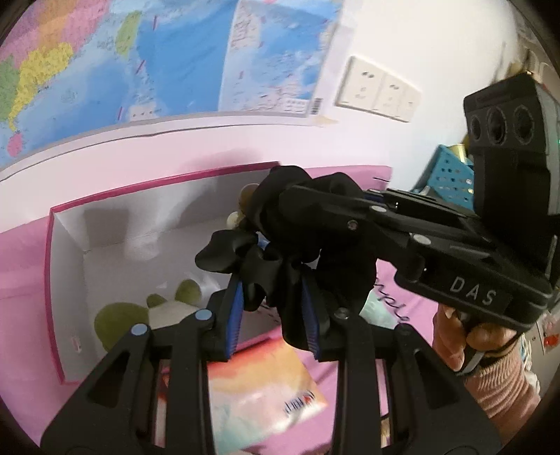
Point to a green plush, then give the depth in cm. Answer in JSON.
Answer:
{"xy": [116, 322], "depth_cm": 13.9}

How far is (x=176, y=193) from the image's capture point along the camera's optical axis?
0.221 metres

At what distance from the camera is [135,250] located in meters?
0.236

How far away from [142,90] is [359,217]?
228mm

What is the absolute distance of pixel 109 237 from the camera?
0.214m

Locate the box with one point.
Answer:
[67, 266]

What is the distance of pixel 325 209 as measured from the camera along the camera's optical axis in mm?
91

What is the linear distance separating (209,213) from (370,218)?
23.3 centimetres

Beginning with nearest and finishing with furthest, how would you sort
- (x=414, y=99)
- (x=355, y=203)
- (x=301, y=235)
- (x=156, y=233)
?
1. (x=355, y=203)
2. (x=301, y=235)
3. (x=156, y=233)
4. (x=414, y=99)

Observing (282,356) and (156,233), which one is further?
(156,233)

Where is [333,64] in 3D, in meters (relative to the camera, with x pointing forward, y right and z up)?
(0.230, 0.085, 0.213)

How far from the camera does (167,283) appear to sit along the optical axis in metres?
0.228

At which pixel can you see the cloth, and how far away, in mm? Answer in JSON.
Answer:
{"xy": [349, 277], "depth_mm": 114}

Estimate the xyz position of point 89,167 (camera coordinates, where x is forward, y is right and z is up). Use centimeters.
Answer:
(18.6, -22.1, 6.3)

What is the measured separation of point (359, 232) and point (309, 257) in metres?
0.049

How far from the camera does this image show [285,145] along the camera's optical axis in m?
0.314

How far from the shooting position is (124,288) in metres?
0.205

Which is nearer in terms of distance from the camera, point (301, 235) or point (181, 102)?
point (301, 235)

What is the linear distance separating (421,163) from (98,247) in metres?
0.869

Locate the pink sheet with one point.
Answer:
(21, 266)

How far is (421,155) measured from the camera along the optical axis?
54.8cm
